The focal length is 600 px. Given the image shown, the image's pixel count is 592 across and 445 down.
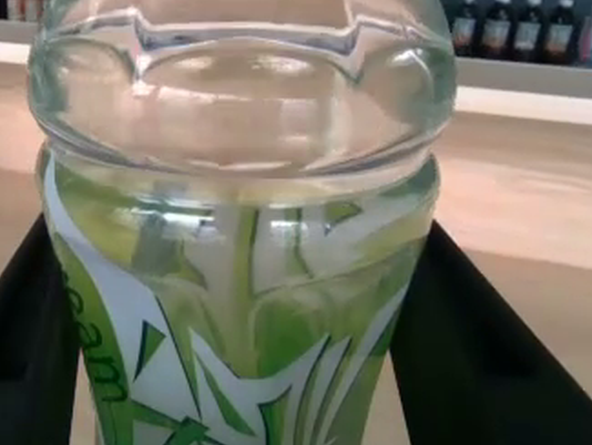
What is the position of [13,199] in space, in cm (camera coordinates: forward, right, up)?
(62.6, -31.5, 2.5)

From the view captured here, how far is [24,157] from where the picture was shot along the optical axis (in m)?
0.69

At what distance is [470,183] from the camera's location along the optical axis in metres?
0.59

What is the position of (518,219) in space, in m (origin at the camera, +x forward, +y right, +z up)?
(0.595, 0.199, 0.002)

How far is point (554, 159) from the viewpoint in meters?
0.56

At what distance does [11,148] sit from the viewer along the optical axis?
692 millimetres

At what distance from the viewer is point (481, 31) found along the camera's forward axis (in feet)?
5.98

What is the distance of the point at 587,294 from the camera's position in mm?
567

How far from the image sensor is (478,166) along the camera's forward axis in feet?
1.90

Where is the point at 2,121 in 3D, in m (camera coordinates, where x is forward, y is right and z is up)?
(0.680, -0.356, 0.124)

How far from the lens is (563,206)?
1.910ft

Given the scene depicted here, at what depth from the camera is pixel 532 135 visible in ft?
1.83
